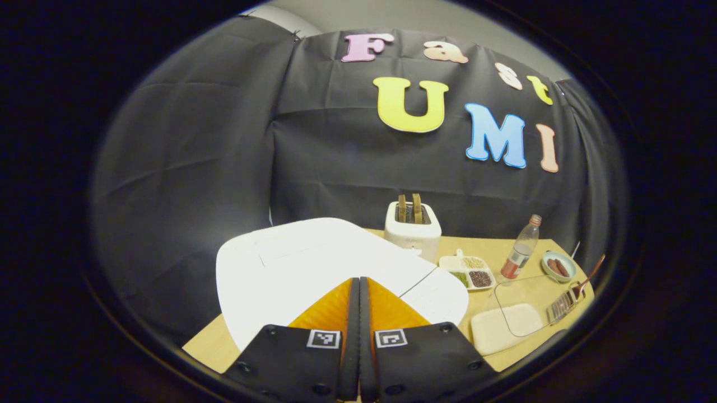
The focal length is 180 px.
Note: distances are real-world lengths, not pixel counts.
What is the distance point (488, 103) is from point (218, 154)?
123.7cm

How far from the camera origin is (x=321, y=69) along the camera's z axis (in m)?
0.663

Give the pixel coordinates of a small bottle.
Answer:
(521, 254)

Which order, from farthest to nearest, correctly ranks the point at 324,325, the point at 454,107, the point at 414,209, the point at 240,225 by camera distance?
the point at 240,225, the point at 454,107, the point at 414,209, the point at 324,325

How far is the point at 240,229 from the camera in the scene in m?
0.695

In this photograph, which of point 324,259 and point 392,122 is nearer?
point 324,259

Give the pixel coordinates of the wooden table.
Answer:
(538, 291)

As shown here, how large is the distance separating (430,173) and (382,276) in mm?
637

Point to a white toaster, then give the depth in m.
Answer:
[413,226], 0.348 m

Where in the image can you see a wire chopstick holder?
(562, 304)

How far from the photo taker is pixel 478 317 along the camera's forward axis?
232mm

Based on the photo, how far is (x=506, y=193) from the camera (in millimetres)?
630

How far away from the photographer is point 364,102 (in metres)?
0.674

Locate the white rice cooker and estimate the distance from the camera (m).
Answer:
(313, 263), 0.218 m

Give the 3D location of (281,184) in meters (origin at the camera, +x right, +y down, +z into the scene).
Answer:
(-0.388, -0.101, 0.836)

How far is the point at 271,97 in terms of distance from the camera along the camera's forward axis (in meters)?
0.697

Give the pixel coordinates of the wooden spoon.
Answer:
(590, 274)

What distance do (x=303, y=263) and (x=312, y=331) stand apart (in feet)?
0.526

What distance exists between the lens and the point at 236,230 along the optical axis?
67.4 centimetres

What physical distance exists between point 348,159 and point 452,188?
48.0 centimetres

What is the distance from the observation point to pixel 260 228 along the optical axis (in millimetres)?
814

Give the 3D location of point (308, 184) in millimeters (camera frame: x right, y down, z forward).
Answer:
(-233, -97, 810)
